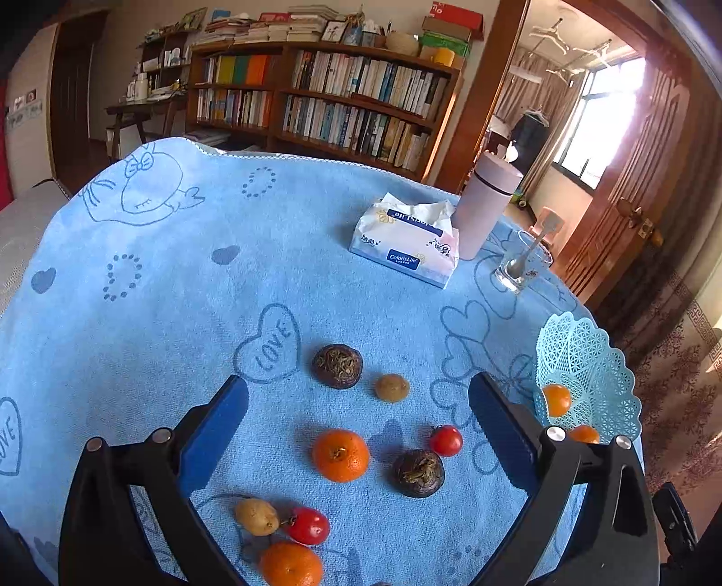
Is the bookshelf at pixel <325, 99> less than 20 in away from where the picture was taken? No
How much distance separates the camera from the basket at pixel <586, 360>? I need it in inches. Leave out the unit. 11.1
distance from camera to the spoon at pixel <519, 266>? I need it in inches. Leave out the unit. 14.2
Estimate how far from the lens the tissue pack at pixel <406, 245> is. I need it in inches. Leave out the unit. 12.3
